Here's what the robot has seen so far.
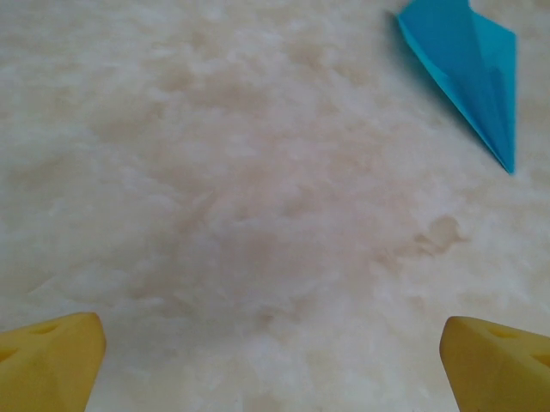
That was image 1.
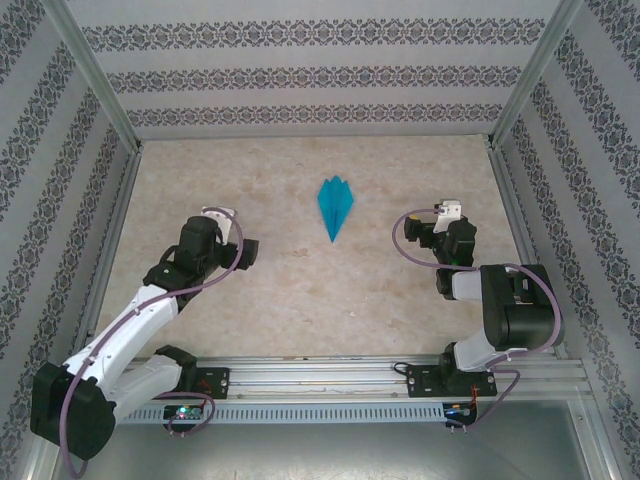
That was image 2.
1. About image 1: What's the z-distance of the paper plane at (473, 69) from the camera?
29.3 centimeters.
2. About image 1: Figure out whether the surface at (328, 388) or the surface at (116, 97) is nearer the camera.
The surface at (328, 388).
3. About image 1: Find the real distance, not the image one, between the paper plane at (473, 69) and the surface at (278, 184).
Somewhere around 20.0 centimeters.
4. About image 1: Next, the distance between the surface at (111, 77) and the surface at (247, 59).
13.6 centimeters
